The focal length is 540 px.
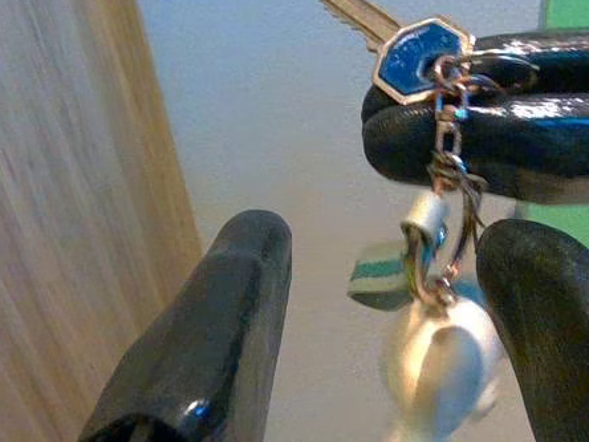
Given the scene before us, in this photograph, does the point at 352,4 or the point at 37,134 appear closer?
the point at 352,4

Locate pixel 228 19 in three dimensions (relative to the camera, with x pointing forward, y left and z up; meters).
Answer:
(0.368, 0.044, 0.137)

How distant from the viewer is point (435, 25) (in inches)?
4.47

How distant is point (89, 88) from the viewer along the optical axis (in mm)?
577

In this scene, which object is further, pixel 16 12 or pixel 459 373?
pixel 16 12

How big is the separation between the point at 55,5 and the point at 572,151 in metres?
0.552

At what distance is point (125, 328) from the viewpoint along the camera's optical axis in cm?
73.9

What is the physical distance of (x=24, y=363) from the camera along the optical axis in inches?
29.93

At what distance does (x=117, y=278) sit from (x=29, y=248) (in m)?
0.104

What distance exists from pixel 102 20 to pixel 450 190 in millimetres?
520

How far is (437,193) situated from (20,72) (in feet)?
1.858

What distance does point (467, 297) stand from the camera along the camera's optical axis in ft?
0.373

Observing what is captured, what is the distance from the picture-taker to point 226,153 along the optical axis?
1.383ft

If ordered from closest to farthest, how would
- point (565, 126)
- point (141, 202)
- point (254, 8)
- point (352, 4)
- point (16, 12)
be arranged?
point (565, 126) < point (352, 4) < point (254, 8) < point (16, 12) < point (141, 202)

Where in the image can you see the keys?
(431,77)

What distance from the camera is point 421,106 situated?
0.362 ft

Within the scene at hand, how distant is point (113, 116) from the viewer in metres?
0.594

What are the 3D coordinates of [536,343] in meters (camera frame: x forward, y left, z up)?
(0.079, -0.036, -0.018)
